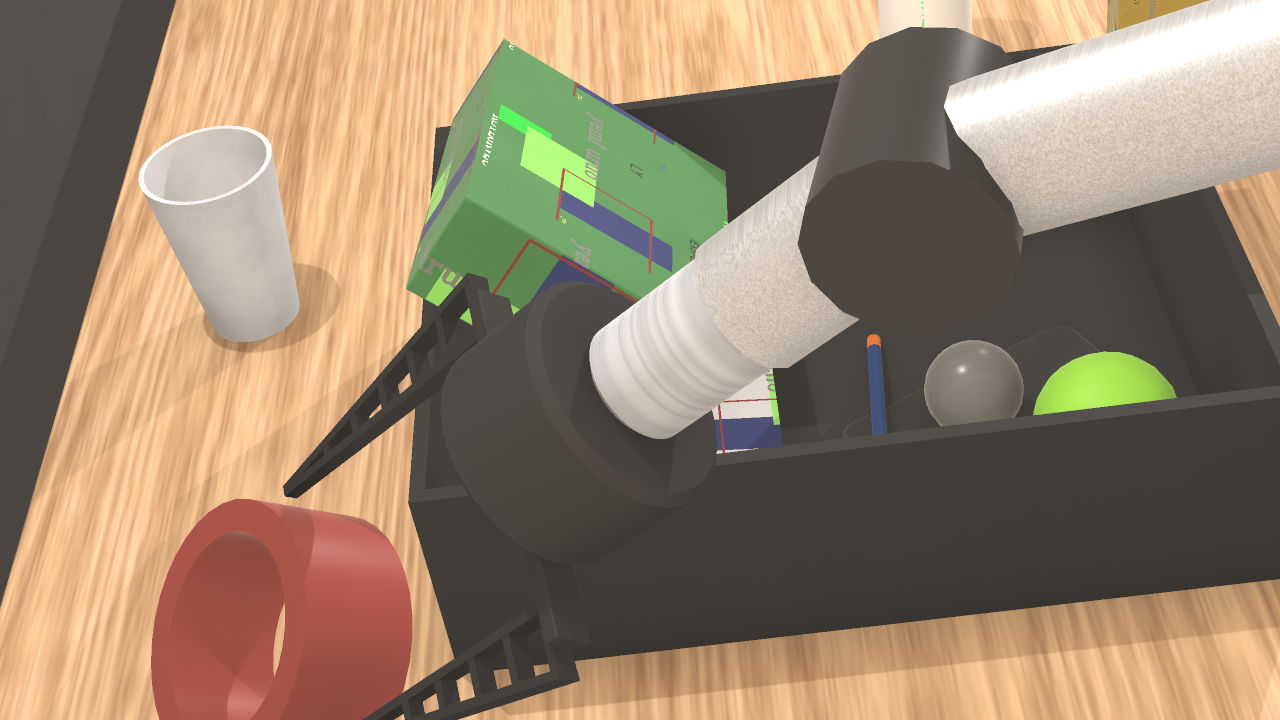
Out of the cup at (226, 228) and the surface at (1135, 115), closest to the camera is the surface at (1135, 115).
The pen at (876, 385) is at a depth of one hundred two centimetres.
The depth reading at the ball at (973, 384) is ninety-five centimetres.
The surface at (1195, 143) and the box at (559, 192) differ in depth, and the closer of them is the surface at (1195, 143).
